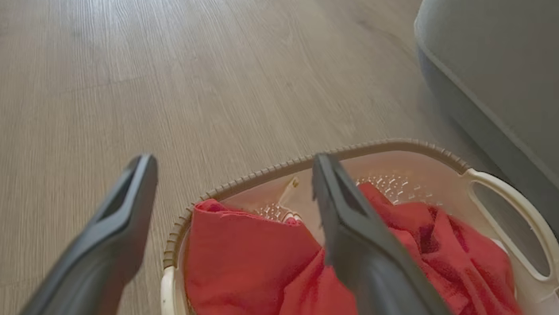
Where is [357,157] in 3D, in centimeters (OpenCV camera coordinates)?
(7.9, -0.1, 40.7)

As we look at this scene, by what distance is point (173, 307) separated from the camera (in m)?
0.291

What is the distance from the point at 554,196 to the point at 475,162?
139 millimetres

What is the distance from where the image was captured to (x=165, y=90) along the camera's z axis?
646 mm

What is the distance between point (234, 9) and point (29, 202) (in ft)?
1.765

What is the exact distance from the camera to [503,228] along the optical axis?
1.222ft

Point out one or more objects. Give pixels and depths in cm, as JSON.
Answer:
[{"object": "clothing", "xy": [257, 299], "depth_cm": 33.8}, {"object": "basket", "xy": [522, 219], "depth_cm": 35.4}]

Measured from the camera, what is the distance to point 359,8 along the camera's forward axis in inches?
32.35

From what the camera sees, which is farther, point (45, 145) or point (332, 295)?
point (45, 145)

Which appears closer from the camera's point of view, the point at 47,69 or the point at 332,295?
the point at 332,295

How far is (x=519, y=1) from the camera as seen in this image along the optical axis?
0.412m

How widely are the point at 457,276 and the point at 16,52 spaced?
796mm

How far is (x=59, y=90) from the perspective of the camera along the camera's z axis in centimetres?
63.3

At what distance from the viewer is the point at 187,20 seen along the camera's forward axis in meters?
0.767

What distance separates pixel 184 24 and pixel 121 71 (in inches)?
6.92

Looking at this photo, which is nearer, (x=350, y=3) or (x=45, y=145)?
(x=45, y=145)

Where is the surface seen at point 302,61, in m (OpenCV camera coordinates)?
(0.042, -0.177, 0.707)

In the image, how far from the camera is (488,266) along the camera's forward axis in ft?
1.193
